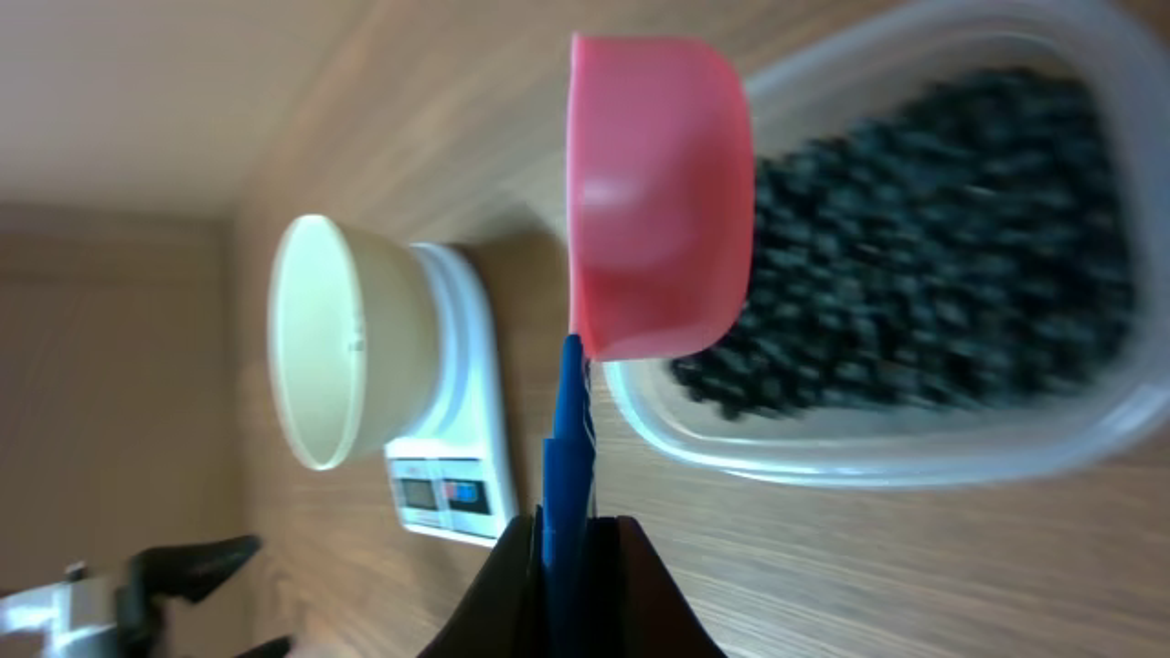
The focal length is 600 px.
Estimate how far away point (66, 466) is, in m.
0.88
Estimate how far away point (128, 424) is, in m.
0.94
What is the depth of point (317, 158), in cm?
66.5
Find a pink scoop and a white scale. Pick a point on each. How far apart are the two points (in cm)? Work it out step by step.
Pink scoop: pixel (660, 121), depth: about 12.1 cm
White scale: pixel (448, 454), depth: about 42.1 cm
Offset across the image: about 17.1 cm
Depth offset = 42.1 - 12.1 = 30.0 cm
Total distance = sqrt(offset across the image^2 + depth offset^2) = sqrt(17.1^2 + 30.0^2) = 34.5 cm
